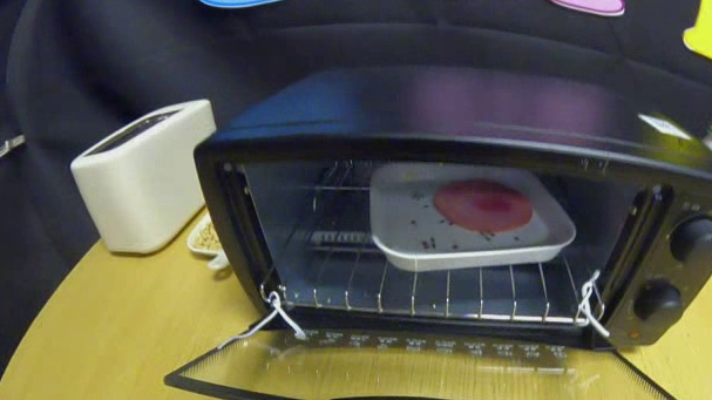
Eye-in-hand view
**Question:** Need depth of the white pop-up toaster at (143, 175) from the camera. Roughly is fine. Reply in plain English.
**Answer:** The white pop-up toaster at (143, 175) sits about 41 cm away.

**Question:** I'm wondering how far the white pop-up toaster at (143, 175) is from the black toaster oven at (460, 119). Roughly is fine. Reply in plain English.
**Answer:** roughly 37 cm

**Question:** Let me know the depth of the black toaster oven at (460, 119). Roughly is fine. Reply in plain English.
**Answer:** Estimated at 20 cm.

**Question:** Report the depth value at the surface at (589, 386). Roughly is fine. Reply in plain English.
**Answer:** The depth is 21 cm.

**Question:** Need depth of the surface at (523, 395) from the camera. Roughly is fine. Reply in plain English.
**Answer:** The surface at (523, 395) sits about 22 cm away.

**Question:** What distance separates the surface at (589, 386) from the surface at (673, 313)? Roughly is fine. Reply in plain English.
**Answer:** ~9 cm

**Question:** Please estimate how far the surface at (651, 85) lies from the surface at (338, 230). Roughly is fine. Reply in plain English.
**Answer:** It's about 67 cm.

